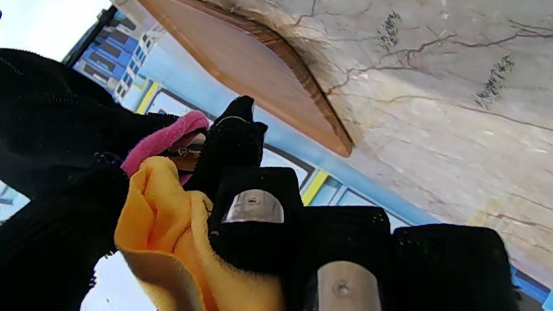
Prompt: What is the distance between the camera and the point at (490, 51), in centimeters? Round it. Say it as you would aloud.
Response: fifteen centimetres

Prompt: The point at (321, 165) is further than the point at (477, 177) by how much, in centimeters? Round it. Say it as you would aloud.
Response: thirty-one centimetres

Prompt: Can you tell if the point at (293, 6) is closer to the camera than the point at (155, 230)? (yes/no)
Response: no

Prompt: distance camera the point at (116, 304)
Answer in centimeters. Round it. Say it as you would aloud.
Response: sixty-one centimetres

